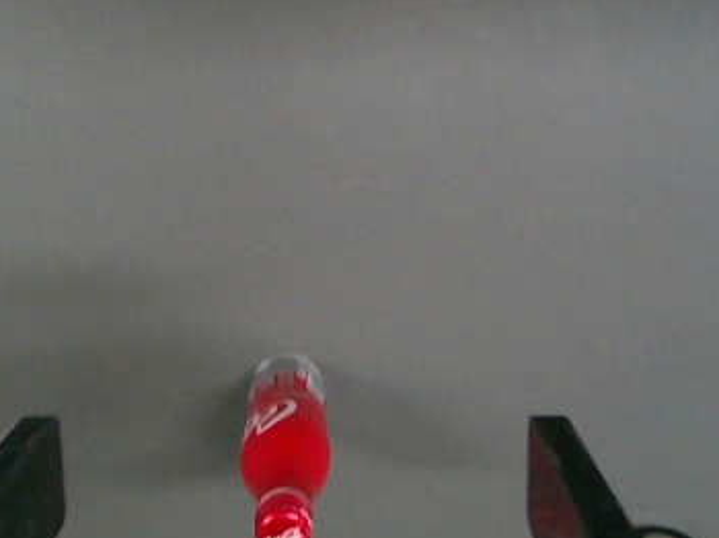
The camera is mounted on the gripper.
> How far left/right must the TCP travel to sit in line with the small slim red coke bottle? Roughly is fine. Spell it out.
Two centimetres to the left
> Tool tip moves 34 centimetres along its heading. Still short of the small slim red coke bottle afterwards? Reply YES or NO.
NO
